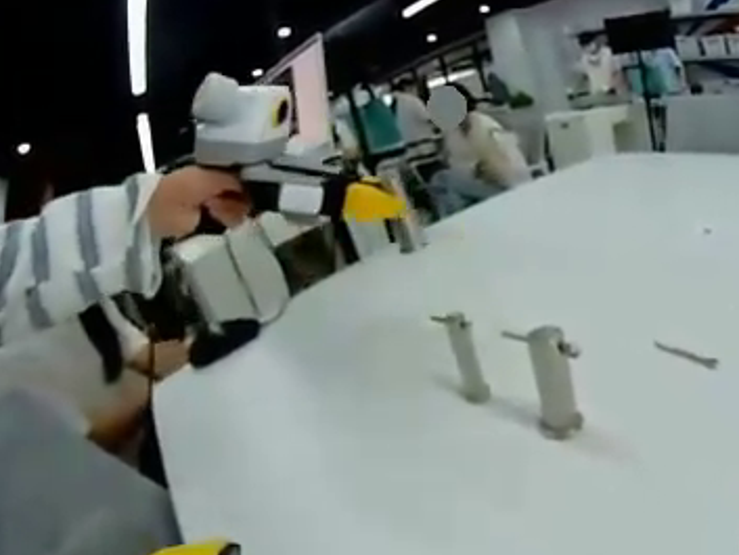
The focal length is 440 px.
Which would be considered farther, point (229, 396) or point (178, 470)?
point (229, 396)

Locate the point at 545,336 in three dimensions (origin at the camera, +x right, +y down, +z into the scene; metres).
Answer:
(0.088, 0.028, 0.208)

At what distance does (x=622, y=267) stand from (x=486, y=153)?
1.959m

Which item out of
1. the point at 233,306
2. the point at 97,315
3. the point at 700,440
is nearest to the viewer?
the point at 700,440

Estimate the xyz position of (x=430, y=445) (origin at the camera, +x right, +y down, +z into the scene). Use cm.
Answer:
(3.6, 10.4, 26.0)

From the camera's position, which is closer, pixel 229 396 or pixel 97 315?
pixel 229 396

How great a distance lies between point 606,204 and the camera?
61.5cm

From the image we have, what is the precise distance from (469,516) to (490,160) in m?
2.213

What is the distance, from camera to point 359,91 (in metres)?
1.965

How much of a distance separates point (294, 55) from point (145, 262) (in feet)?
2.053

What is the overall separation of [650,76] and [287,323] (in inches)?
153.55

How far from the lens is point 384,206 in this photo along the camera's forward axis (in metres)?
0.338

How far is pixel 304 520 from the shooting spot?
0.778ft

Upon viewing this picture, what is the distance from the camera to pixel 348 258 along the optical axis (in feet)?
3.402

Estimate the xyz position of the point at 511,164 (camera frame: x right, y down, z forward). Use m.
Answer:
(0.707, -0.606, 2.182)

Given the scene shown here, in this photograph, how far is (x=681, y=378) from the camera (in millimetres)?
221

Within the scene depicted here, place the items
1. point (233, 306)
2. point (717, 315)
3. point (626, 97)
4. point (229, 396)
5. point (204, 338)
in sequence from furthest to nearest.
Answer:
point (626, 97), point (233, 306), point (204, 338), point (229, 396), point (717, 315)

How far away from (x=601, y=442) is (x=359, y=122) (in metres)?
1.929

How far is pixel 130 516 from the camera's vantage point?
26.1cm

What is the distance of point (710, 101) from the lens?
79.7 centimetres

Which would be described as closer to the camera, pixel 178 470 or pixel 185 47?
pixel 178 470

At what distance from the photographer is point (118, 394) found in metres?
0.787

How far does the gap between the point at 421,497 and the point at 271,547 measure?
98 millimetres
